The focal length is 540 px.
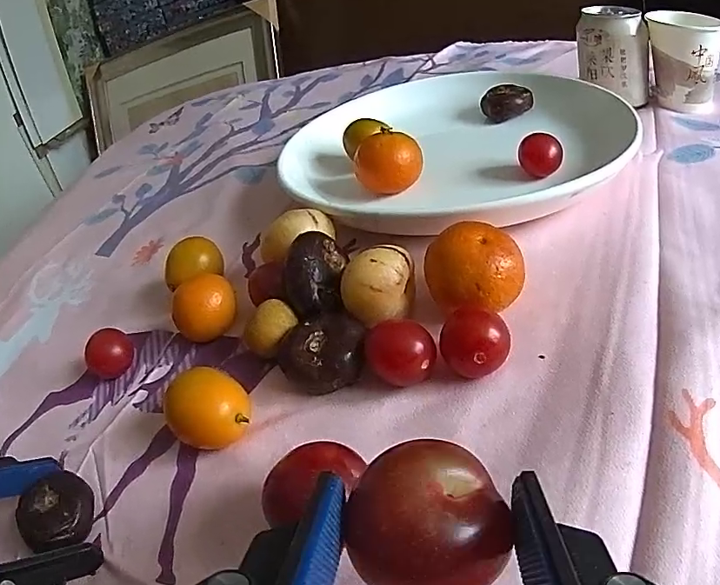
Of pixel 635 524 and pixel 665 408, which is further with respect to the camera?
pixel 665 408

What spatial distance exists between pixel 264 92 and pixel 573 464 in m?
0.626

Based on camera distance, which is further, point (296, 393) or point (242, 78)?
point (242, 78)

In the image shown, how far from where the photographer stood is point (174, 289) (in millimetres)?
313

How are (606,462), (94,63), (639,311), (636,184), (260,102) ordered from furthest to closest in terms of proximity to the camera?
(94,63), (260,102), (636,184), (639,311), (606,462)

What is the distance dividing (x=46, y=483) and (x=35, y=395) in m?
0.120

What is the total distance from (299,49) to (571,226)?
115.2cm

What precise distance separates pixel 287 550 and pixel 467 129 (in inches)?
15.30

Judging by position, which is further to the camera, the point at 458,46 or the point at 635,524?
the point at 458,46

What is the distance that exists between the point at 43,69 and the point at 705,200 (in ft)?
5.496

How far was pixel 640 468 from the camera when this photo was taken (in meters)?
0.163

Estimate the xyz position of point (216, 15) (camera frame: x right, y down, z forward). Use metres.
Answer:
(-0.396, -0.734, 1.249)

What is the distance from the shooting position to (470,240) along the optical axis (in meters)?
0.237

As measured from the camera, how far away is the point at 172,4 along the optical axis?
1.348m

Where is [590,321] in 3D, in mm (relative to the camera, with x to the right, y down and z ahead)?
(105, 12, 228)

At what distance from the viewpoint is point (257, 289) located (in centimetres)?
28.2

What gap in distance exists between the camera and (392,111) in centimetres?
45.4

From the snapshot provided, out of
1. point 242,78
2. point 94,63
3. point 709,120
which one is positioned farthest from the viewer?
point 94,63

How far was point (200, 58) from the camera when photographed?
1.283 m

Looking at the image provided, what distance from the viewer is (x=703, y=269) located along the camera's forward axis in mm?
234

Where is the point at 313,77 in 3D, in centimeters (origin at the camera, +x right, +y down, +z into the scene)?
(-6.6, -28.0, 66.0)

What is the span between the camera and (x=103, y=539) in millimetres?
202

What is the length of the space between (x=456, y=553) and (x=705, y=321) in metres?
0.178
